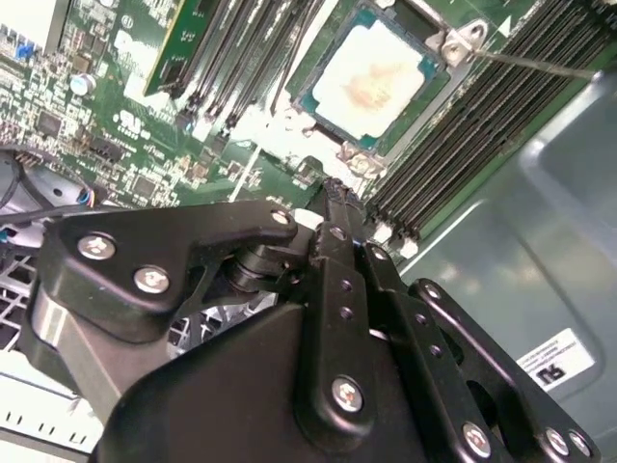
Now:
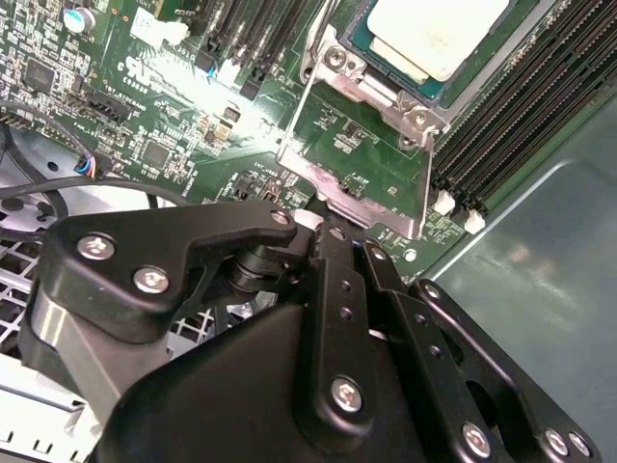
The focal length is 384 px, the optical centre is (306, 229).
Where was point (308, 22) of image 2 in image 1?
[265, 91]
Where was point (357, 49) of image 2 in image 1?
[306, 111]
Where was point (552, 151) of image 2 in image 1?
[474, 191]
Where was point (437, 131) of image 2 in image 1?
[376, 174]
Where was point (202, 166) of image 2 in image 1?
[184, 197]
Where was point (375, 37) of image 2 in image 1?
[319, 103]
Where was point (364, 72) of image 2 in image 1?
[313, 129]
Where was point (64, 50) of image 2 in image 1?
[69, 105]
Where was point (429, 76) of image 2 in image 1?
[365, 133]
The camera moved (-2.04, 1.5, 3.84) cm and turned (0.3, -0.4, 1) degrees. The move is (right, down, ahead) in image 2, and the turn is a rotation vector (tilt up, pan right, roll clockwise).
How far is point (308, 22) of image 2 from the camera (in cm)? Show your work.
Same point in image 1: (265, 91)
Lens distortion: small
Corrected for the turn = (265, 91) rotated by (-0.3, 0.4, -1) degrees = (265, 94)
Shift in y = 94 - 22 = 72 px
Pixels from centre = 94 - 229 = -135 px
Depth = (focal length · move down - pixels from centre · move ahead) / shift = (384 · 1.5 - (-135) · 3.84) / 72 = (576 - (-518.4)) / 72 = 1094.4 / 72 = 15.2 cm
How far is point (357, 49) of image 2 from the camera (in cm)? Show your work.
Same point in image 1: (306, 111)
Lens distortion: small
Corrected for the turn = (306, 111) rotated by (-0.3, 0.4, -1) degrees = (307, 113)
Shift in y = 113 - 49 = 64 px
Pixels from centre = 113 - 229 = -116 px
Depth = (focal length · move down - pixels from centre · move ahead) / shift = (384 · 1.5 - (-116) · 3.84) / 64 = (576 - (-445.44)) / 64 = 1021.44 / 64 = 16.0 cm
